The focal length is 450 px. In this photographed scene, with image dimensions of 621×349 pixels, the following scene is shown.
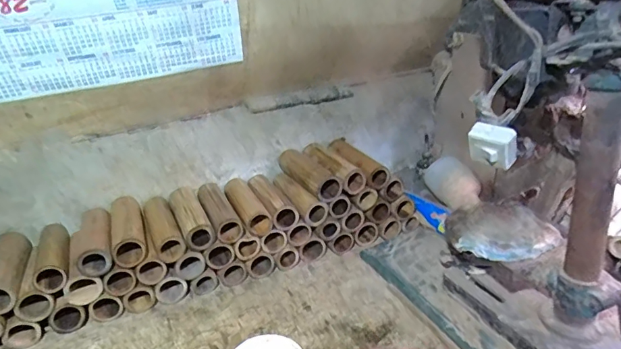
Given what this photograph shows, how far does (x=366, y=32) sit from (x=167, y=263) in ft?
2.08

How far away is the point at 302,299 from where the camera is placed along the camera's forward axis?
2.751ft

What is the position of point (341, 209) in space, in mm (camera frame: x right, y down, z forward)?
(64, 73, 941)

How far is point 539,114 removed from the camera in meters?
0.88

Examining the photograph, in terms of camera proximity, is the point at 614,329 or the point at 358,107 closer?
the point at 614,329

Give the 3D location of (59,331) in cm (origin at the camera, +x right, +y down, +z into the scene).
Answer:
(-43.4, 27.3, 77.8)

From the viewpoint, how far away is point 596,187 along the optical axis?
22.93 inches

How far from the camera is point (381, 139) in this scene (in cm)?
114.1

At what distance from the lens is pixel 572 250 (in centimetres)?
63.2

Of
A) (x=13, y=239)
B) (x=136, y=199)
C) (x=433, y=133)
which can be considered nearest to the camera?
(x=13, y=239)

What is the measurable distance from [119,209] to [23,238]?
0.18 meters

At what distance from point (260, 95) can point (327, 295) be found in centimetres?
46.7

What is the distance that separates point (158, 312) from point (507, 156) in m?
0.65

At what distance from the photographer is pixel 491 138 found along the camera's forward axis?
50.6cm

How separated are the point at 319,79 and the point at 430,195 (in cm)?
40.5

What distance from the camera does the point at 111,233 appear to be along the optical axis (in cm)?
80.2

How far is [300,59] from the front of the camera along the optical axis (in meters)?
0.98

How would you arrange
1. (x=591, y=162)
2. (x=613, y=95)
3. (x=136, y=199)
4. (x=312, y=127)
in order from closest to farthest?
(x=613, y=95) < (x=591, y=162) < (x=136, y=199) < (x=312, y=127)

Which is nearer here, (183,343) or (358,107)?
(183,343)

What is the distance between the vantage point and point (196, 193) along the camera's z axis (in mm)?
955

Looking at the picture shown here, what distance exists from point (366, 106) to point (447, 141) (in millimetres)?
230

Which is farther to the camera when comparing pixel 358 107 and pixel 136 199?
pixel 358 107

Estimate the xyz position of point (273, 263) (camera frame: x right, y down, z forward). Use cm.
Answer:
(-7.6, 17.9, 90.7)
